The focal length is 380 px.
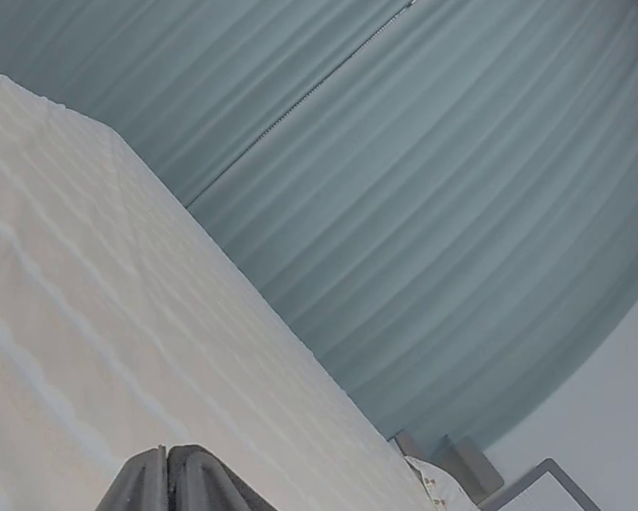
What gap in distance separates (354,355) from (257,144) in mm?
895

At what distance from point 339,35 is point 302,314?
3.525 ft

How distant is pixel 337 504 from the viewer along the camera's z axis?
1.460 ft

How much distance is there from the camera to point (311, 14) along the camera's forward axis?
136.1 cm

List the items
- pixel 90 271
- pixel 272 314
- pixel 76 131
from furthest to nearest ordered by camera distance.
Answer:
pixel 272 314, pixel 76 131, pixel 90 271

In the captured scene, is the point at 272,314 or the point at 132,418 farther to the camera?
the point at 272,314

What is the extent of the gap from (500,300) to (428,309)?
33.2 centimetres

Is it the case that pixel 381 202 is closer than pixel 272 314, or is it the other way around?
pixel 272 314

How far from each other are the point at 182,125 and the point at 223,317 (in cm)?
101.2

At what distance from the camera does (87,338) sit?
0.226m

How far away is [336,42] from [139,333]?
141.4 cm

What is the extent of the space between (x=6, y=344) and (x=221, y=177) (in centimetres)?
128.7

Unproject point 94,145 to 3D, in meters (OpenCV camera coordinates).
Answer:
(-0.444, -0.235, 0.666)

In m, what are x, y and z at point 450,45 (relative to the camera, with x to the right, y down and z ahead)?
(0.571, -0.809, 1.463)

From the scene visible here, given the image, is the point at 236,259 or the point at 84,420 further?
the point at 236,259

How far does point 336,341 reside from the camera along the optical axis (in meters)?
1.531

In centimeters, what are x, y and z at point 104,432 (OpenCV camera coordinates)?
(-11.7, 10.5, 18.2)

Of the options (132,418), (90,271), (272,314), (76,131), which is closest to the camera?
(132,418)

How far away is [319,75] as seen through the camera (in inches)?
54.84

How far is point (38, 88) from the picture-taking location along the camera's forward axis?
120.2 cm

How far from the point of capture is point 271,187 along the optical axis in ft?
4.641

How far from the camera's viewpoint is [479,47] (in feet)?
4.866

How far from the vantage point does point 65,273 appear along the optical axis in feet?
0.836
